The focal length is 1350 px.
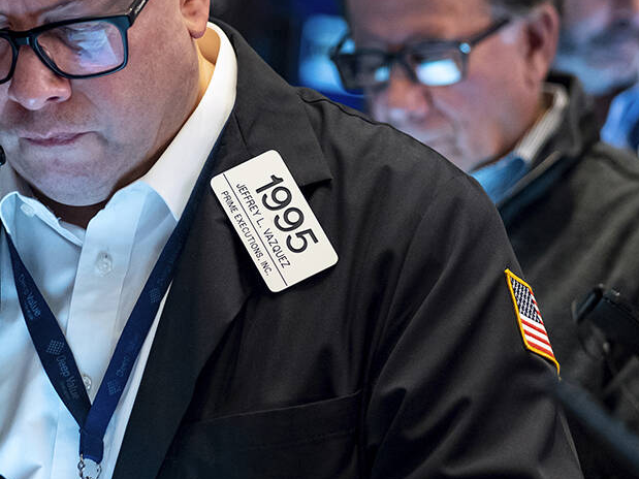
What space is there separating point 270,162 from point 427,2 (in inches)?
29.3

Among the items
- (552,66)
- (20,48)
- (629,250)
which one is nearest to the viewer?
(20,48)

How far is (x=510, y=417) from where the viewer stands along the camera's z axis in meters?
1.50

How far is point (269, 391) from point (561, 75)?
118 cm

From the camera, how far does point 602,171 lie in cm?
233

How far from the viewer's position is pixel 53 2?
4.78ft

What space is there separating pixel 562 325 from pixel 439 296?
645mm

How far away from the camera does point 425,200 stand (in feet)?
5.25

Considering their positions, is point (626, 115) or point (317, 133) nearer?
point (317, 133)

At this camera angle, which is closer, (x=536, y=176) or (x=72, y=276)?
(x=72, y=276)

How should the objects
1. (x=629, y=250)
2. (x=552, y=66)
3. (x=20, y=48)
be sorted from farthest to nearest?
(x=552, y=66)
(x=629, y=250)
(x=20, y=48)

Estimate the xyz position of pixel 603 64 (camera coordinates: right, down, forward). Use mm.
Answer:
(633, -390, 2991)

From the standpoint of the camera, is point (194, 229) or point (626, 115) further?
point (626, 115)

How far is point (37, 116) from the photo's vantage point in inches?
60.0

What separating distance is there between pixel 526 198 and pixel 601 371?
0.34m

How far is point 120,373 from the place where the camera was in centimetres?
155

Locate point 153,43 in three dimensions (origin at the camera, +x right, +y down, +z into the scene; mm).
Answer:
(-190, -223, 1532)

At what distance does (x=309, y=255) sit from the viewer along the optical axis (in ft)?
5.20

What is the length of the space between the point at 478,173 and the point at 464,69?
19 cm

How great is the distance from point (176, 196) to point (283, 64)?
366 cm

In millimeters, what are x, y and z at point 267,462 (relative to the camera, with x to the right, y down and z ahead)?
(-58, 250, 1526)

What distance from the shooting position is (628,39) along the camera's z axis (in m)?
2.96

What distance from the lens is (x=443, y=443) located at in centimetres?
147
